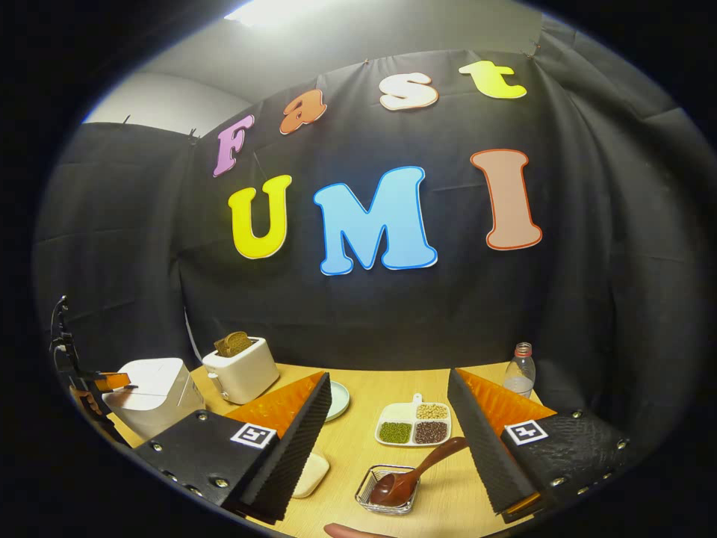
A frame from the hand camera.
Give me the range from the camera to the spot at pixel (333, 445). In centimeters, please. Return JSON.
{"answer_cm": 38.5}

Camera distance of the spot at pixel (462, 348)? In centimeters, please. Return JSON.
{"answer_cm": 59.3}

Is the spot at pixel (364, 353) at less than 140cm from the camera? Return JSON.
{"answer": true}

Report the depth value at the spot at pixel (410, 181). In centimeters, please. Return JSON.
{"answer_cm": 59.3}

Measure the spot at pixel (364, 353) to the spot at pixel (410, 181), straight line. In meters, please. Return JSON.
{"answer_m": 0.593}

